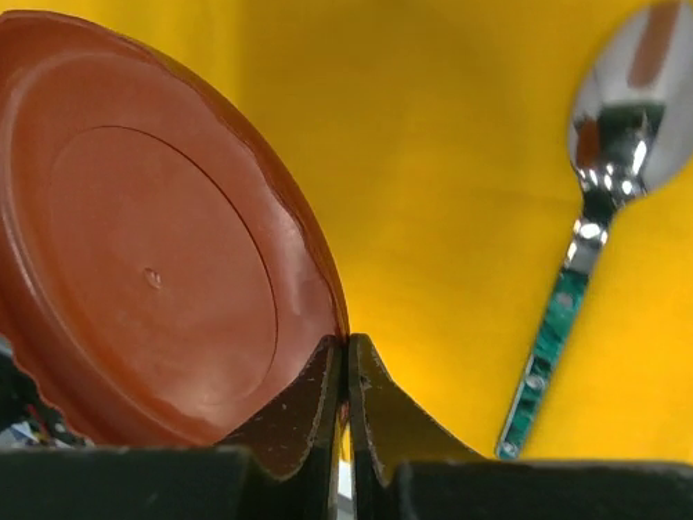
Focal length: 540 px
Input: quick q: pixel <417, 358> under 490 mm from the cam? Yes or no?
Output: Yes.
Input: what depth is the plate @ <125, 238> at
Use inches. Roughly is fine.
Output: Approximately 7 in.
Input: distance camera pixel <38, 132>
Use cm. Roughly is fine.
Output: About 17 cm.
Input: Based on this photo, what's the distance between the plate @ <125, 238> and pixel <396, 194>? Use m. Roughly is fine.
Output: Best guess: 0.12 m.
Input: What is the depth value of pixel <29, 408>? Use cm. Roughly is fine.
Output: I'd estimate 53 cm.
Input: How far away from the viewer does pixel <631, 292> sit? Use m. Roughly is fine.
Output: Close to 0.21 m.
